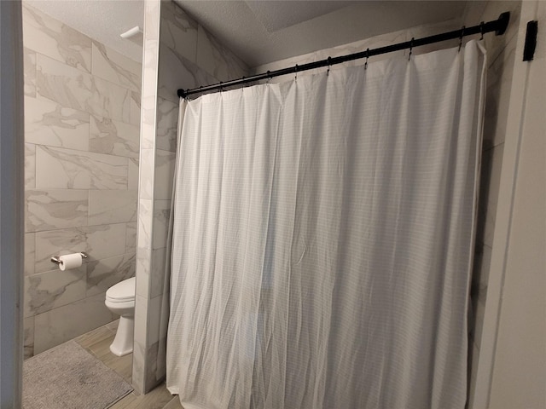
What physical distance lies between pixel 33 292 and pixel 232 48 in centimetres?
227

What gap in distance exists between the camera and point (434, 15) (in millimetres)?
1253

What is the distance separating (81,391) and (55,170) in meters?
1.44

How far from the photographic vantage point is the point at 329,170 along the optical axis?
0.88 meters

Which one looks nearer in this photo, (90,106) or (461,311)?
(461,311)

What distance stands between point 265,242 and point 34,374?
1.78 metres

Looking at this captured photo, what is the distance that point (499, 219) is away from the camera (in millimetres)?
596

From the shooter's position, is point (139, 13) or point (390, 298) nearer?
point (390, 298)

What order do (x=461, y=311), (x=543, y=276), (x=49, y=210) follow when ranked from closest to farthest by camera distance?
1. (x=543, y=276)
2. (x=461, y=311)
3. (x=49, y=210)

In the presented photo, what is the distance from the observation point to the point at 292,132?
0.95m

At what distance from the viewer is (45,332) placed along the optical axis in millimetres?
1545

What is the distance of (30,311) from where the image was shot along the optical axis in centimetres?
147

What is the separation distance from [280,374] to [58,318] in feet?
5.79

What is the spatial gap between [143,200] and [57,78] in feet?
3.90

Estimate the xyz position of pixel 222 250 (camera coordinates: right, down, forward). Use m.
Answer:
(-0.26, 0.24, 1.11)

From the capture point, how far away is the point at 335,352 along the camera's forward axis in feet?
2.89

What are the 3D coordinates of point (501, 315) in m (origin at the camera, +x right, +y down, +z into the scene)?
(0.62, 0.30, 0.58)

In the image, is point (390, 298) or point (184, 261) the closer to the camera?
point (390, 298)

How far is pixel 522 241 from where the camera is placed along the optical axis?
1.67ft

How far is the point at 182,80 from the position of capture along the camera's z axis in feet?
4.30

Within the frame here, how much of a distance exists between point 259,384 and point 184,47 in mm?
1910

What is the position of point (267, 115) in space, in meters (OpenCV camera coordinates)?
(-0.03, -0.42, 1.00)

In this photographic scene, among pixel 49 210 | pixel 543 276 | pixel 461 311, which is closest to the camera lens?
pixel 543 276
